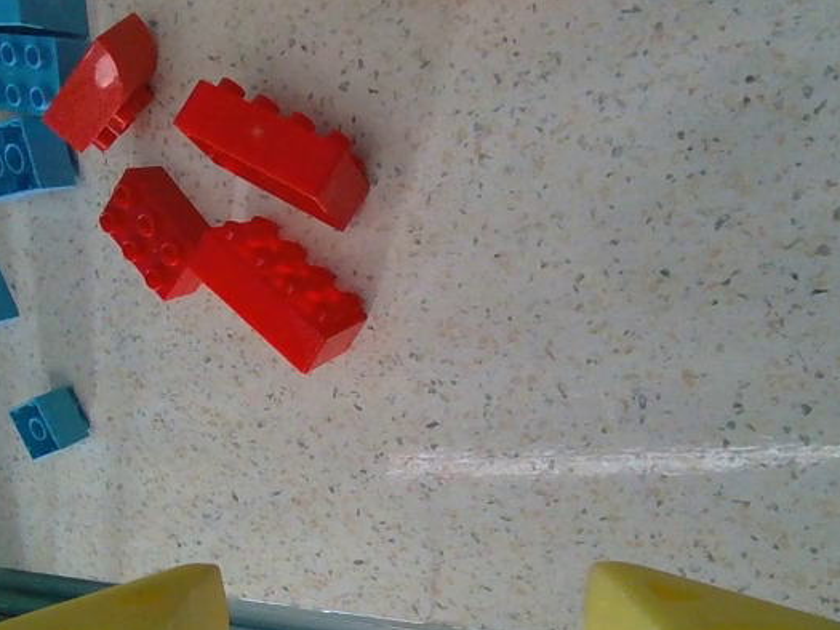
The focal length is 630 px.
If I want the fingers aimed exactly at the loose red bricks, how do I shift them without going forward? left: 0.042 m, then up: 0.043 m
